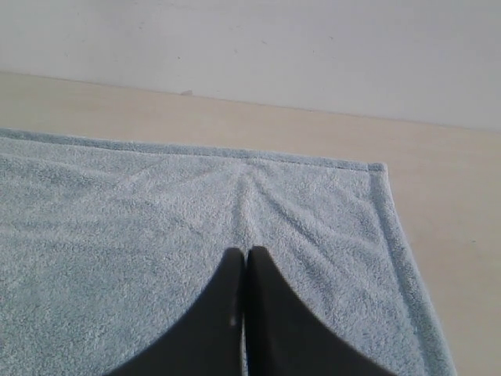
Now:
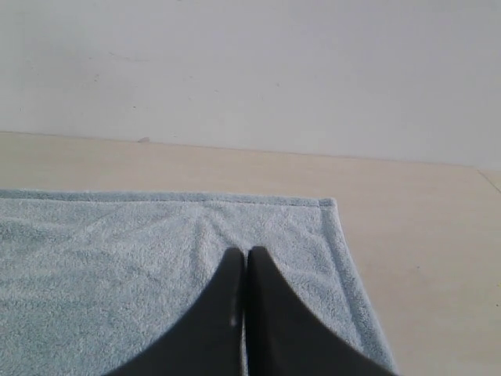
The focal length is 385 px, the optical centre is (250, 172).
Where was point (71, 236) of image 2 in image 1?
[116, 185]
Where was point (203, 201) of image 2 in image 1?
[246, 158]
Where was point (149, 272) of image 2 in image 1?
[191, 225]
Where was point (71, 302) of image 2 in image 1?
[116, 249]
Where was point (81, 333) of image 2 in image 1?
[125, 279]
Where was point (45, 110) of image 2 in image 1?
[91, 58]
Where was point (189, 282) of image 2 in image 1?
[230, 238]
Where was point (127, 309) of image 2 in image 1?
[169, 259]
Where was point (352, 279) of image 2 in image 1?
[401, 248]
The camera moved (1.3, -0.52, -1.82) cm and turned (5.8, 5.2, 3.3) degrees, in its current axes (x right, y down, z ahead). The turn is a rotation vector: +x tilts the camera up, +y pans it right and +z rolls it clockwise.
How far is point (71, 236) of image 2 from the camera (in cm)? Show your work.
Match in image 1: (116, 185)
Lens distortion: small
Corrected for the turn = (116, 185) rotated by (-5.8, -5.2, -3.3) degrees = (76, 235)
Shift in x = 76 - 71 = 5 px, too small to triangulate
Depth ≈ 43.9 cm
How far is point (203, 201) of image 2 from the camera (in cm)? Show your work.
Match in image 1: (246, 158)
Lens distortion: small
Corrected for the turn = (246, 158) rotated by (-5.8, -5.2, -3.3) degrees = (211, 198)
Shift in x = 211 - 203 = 8 px, too small to triangulate
Depth ≈ 52.7 cm
